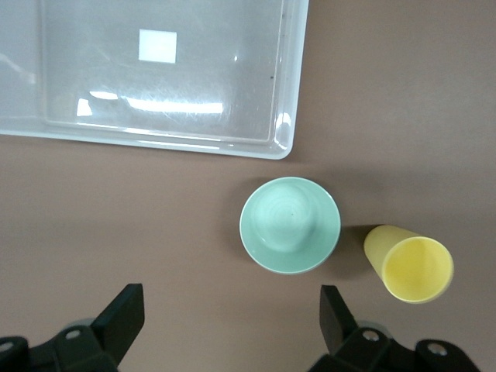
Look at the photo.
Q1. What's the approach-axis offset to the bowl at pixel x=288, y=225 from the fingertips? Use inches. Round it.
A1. 9

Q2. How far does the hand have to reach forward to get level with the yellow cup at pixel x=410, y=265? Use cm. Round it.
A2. 19

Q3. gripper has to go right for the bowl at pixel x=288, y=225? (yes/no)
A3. yes

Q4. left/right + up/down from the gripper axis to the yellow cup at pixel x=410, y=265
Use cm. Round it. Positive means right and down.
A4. +20, +4

